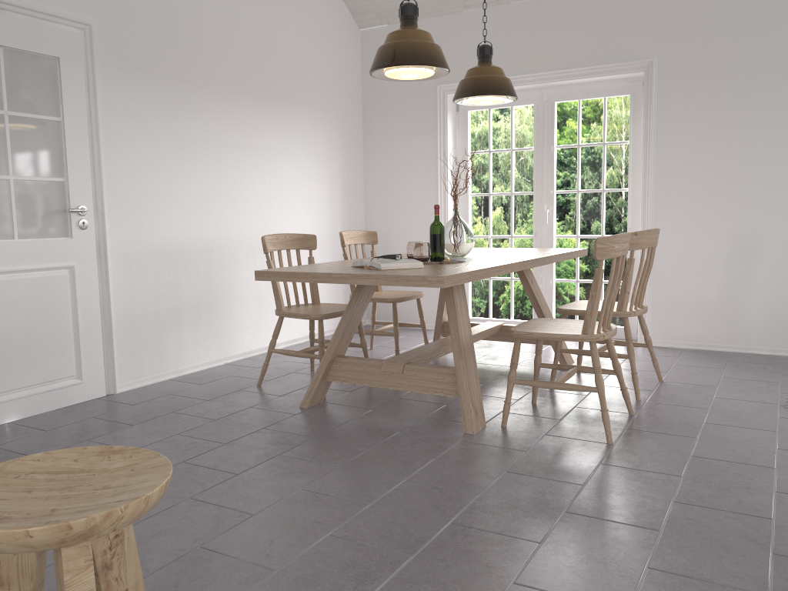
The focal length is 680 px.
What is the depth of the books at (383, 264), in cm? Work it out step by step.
Opposite edges: (351, 263), (423, 265)
Real size ~ 34.7 cm
Size in the image = sqrt((423 - 351)**2 + (265 - 263)**2) = 72 px
Depth = focal length * real size / size in the image = 680 * 34.7 / 72 = 327.7 cm
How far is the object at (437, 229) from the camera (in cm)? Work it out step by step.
Opposite edges: (437, 204), (437, 261)
Real size ~ 31.0 cm
Size in the image = 261 - 204 = 57 px
Depth = focal length * real size / size in the image = 680 * 31.0 / 57 = 369.8 cm
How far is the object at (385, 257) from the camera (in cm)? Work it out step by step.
Opposite edges: (372, 257), (402, 255)
Real size ~ 14.2 cm
Size in the image = sqrt((402 - 372)**2 + (257 - 255)**2) = 30 px
Depth = focal length * real size / size in the image = 680 * 14.2 / 30 = 321.9 cm
